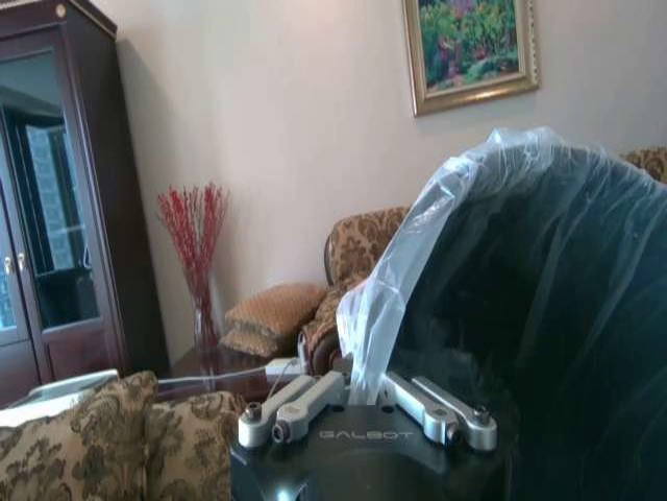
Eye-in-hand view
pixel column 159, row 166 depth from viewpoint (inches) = 84.5
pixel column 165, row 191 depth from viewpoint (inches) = 84.9
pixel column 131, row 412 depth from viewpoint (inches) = 30.1
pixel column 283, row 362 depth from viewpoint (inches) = 58.3
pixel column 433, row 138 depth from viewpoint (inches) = 84.9
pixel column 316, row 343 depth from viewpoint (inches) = 51.2
